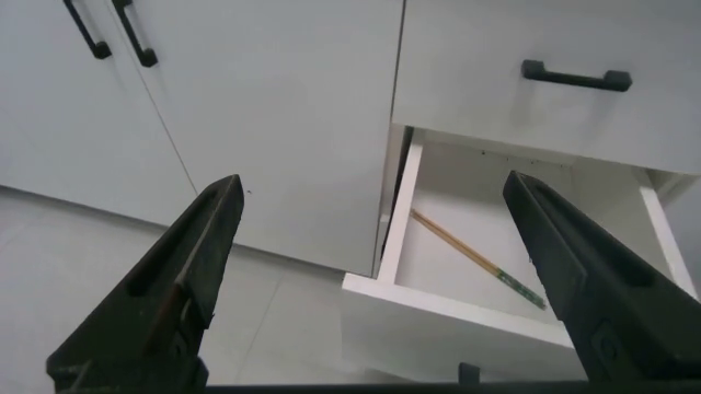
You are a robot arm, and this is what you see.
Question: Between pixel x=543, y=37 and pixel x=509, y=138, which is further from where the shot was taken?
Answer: pixel x=509, y=138

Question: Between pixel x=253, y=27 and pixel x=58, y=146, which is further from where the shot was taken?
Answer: pixel x=58, y=146

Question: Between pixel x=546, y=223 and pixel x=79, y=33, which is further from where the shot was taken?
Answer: pixel x=79, y=33

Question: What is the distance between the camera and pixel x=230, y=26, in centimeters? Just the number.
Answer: 40.6

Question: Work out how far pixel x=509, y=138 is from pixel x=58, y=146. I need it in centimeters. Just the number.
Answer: 80.7

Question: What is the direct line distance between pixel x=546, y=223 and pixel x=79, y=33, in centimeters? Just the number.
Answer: 60.8

